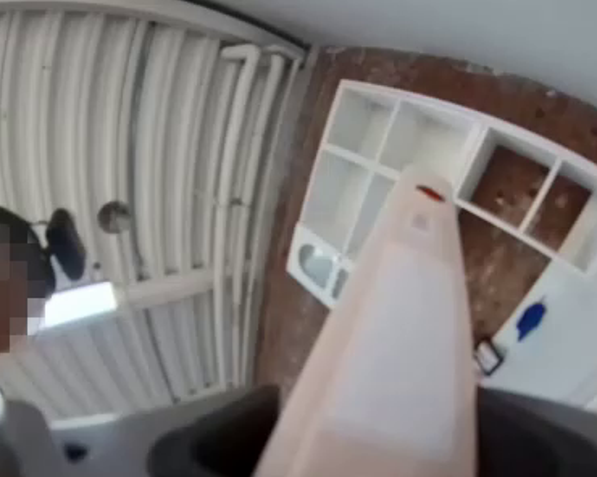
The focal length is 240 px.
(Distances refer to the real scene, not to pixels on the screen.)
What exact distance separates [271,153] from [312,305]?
110.3cm

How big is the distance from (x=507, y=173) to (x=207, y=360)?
3307 millimetres

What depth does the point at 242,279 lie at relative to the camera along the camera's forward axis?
2.115m

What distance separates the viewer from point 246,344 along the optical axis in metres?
2.431

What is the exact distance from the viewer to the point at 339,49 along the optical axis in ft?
4.404

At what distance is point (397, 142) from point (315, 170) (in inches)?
15.84

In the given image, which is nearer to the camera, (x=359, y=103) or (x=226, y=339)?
(x=359, y=103)

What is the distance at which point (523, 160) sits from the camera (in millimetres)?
682

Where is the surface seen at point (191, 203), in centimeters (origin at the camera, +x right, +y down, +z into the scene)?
(-82.5, -27.2, 190.8)

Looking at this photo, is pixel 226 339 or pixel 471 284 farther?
pixel 226 339

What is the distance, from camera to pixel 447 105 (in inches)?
25.76

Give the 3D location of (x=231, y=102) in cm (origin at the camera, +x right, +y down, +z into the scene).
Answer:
(-49.5, -94.5, 167.1)

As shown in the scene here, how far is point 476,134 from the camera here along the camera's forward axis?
1.949 ft

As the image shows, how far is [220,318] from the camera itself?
6.842ft

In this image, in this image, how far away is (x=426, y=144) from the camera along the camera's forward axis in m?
0.938

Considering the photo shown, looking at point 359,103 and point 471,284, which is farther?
point 359,103

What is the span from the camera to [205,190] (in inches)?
76.14

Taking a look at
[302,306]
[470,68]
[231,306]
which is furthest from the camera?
[231,306]

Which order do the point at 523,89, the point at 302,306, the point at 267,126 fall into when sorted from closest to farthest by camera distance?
the point at 523,89, the point at 267,126, the point at 302,306

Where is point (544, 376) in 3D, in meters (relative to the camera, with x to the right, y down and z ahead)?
(0.947, 0.535, 0.544)

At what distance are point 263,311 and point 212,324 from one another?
648 millimetres

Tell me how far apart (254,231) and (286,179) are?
47.4 cm

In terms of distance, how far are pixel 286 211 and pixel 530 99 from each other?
159.1cm
